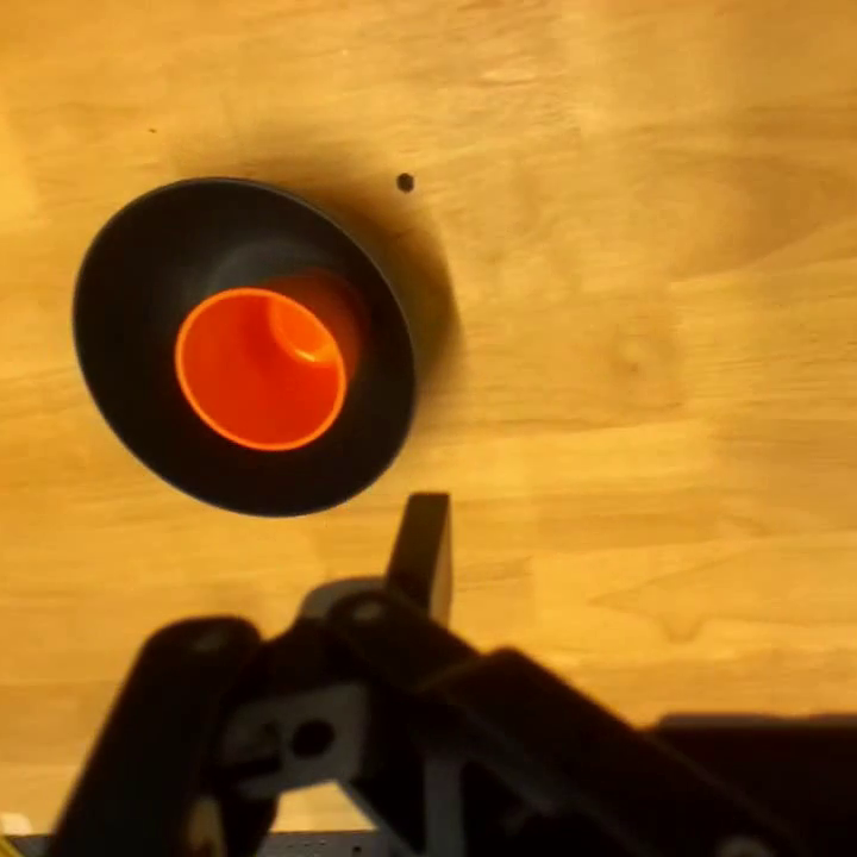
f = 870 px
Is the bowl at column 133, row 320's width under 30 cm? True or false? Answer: True
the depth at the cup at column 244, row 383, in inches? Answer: 17.7 in
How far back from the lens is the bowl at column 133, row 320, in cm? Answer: 44.8 cm
